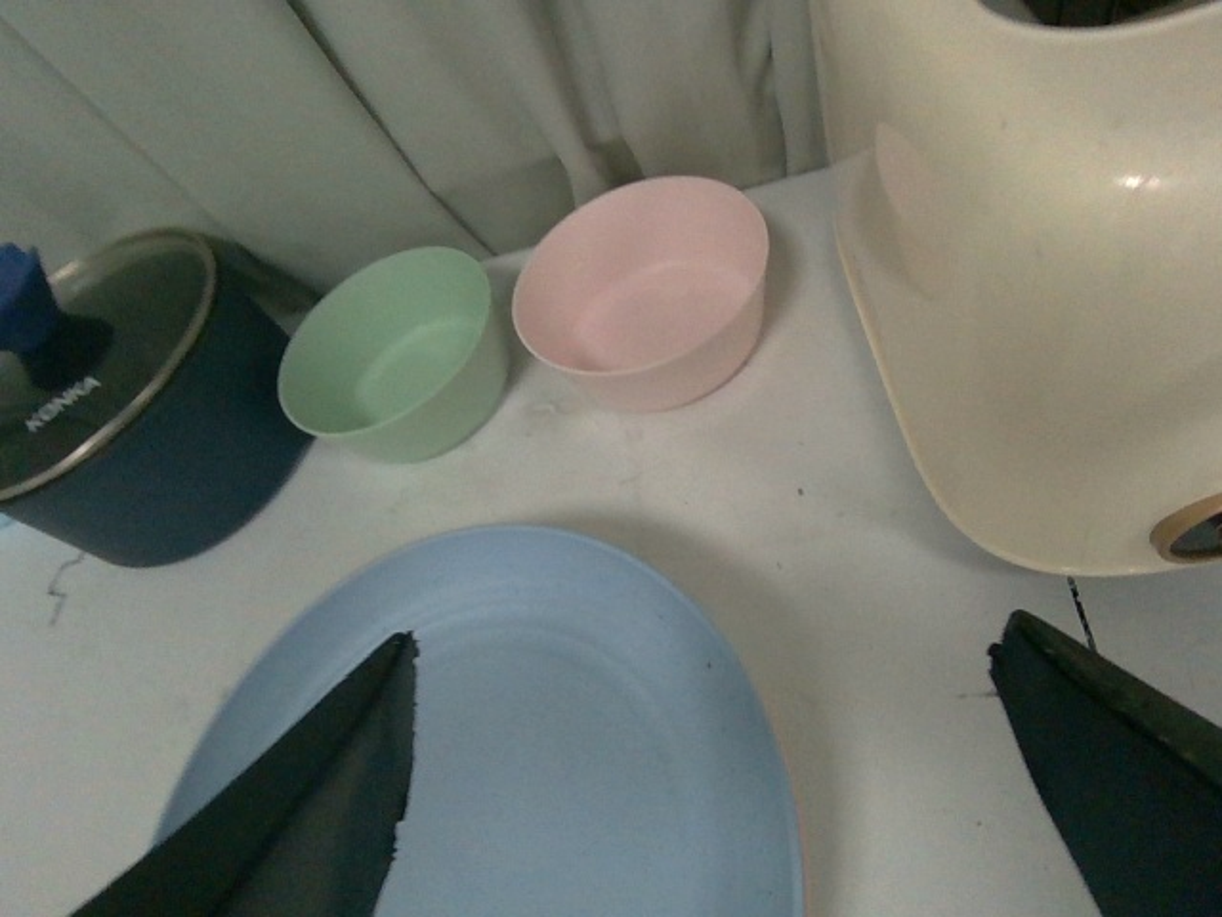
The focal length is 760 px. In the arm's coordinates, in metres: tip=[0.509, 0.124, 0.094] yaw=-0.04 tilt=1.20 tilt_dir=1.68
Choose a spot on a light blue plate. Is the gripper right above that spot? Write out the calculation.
Light blue plate: at (600, 774)
Spot straight below the gripper: (827, 861)
Gap right in the picture ≈ -0.071 m
Gap up in the picture ≈ 0.029 m
Picture right, in the arm's axes = (cos(yaw), sin(yaw)) = (cos(-0.04), sin(-0.04)) = (0.999, -0.040)
Picture up, in the arm's axes = (-sin(yaw), cos(yaw)) = (0.040, 0.999)
Move = gap right × picture right + gap up × picture up = -0.071 × (0.999, -0.040) + 0.029 × (0.040, 0.999) = (-0.070, 0.032) m
Goal = tip + move = (0.509, 0.124) + (-0.070, 0.032) = (0.439, 0.156) m
Length of the move = √((-0.070)² + 0.032²) = 0.077 m
Lined up (within 0.02 m)? 0.077 ≥ 0.02, so no
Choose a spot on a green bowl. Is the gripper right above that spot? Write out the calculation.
Green bowl: at (396, 363)
Spot straight below the gripper: (827, 861)
Gap right in the picture ≈ -0.189 m
Gap up in the picture ≈ 0.251 m
Picture right, in the arm's axes = (cos(yaw), sin(yaw)) = (cos(-0.04), sin(-0.04)) = (0.999, -0.040)
Picture up, in the arm's axes = (-sin(yaw), cos(yaw)) = (0.040, 0.999)
Move = gap right × picture right + gap up × picture up = -0.189 × (0.999, -0.040) + 0.251 × (0.040, 0.999) = (-0.179, 0.258) m
Goal = tip + move = (0.509, 0.124) + (-0.179, 0.258) = (0.330, 0.382) m
Length of the move = √((-0.179)² + 0.258²) = 0.314 m
Lined up (within 0.02 m)? 0.314 ≥ 0.02, so no
